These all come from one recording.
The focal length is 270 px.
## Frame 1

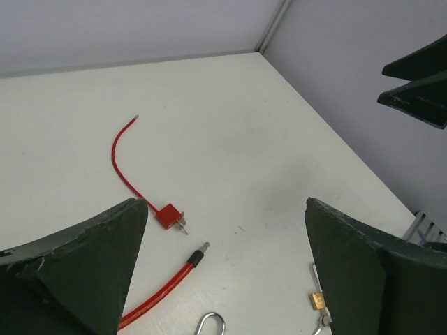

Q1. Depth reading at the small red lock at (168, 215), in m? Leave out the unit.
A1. 0.456

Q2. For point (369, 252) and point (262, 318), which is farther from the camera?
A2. point (262, 318)

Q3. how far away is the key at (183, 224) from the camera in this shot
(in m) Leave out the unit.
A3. 0.465

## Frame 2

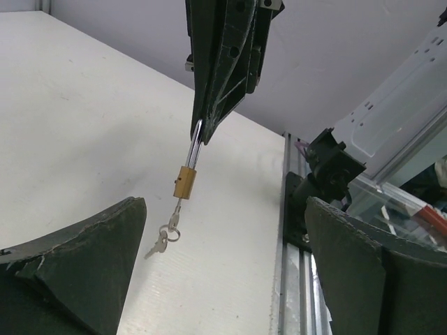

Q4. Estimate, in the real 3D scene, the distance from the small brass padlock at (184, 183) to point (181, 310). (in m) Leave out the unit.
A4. 0.146

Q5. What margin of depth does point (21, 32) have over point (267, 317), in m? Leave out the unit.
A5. 0.245

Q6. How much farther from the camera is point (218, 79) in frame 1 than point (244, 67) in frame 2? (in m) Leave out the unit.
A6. 0.505

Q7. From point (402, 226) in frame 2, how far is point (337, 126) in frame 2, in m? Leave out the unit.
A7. 0.390

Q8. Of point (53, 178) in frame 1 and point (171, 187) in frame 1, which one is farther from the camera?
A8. point (171, 187) in frame 1

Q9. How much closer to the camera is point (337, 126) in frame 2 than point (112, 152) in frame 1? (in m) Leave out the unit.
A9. 0.074

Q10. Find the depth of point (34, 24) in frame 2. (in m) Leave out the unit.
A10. 0.612

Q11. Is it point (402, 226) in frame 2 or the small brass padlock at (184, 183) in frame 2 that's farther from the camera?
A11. point (402, 226) in frame 2

